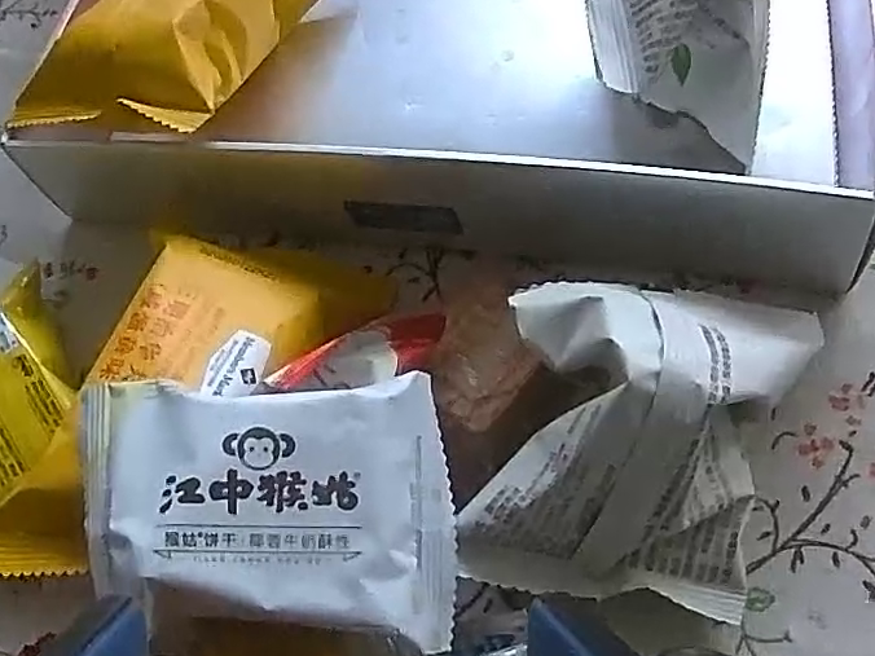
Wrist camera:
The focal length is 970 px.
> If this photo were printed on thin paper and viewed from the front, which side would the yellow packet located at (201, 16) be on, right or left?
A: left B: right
A: left
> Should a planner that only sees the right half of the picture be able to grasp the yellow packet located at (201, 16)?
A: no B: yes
A: no
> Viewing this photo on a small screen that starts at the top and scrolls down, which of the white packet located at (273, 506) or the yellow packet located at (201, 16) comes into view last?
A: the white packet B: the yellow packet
A: the white packet
